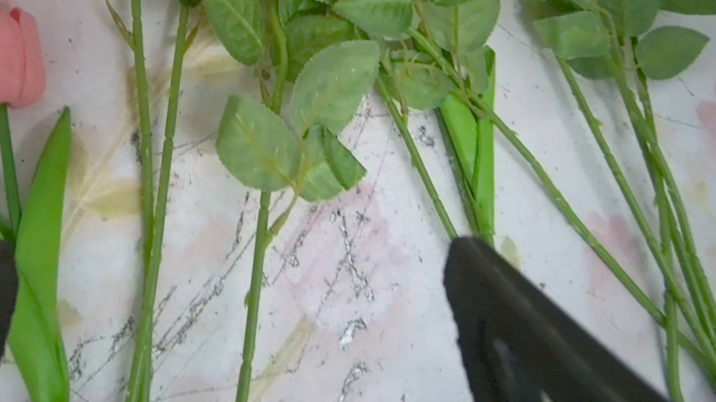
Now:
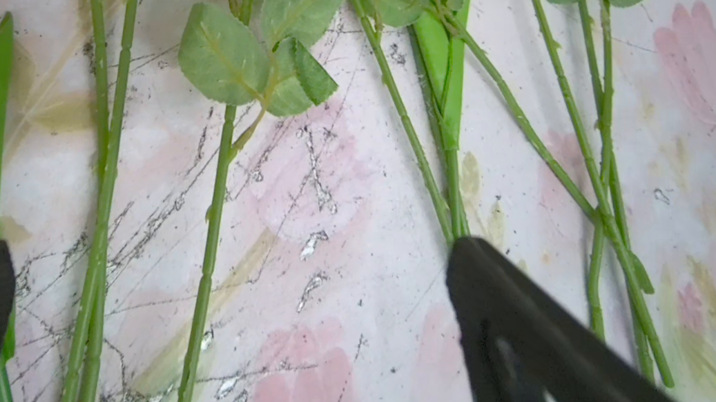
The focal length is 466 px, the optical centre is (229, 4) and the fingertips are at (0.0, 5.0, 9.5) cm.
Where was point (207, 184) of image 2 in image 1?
[245, 269]
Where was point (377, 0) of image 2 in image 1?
[402, 84]
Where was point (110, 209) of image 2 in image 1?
[154, 293]
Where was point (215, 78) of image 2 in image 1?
[250, 165]
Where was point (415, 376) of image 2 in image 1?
out of view
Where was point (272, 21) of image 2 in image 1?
[301, 110]
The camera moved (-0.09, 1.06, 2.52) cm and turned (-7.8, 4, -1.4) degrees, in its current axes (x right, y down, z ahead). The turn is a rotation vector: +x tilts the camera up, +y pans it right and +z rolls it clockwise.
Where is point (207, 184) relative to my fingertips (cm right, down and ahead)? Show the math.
In image 1: (245, 269)
Lens distortion: small
With the camera's turn undone = (245, 269) rotated by (7.8, -4, 1.4) degrees = (207, 191)
Shift in y = 191 - 184 = 7 px, too small to triangulate
Estimated depth ~ 22.0 cm
Right of the camera ~ -1.1 cm
Down from the camera ~ 8.0 cm
Offset = (right, down, depth) - fingertips = (-1.1, 8.0, 22.0) - (0.0, 5.0, 9.5) = (-1.1, 3.0, 12.5) cm
Would closing now pinch that exact spot? no
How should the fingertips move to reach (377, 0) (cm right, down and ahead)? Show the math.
In image 1: (402, 84)
Lens distortion: small, but non-square pixels can throw off triangulation
Estimated depth ~ 26.1 cm
Right of the camera = (x - centre x) * depth / focal length = (377 - 229) * 26.1 / 466 = 8.3 cm
Down from the camera = (y - centre y) * depth / focal length = (0 - 4) * 26.1 / 466 = -0.2 cm
Offset = (right, down, depth) - fingertips = (8.3, -0.2, 26.1) - (0.0, 5.0, 9.5) = (8.3, -5.2, 16.6) cm
Would closing now pinch that exact spot? no
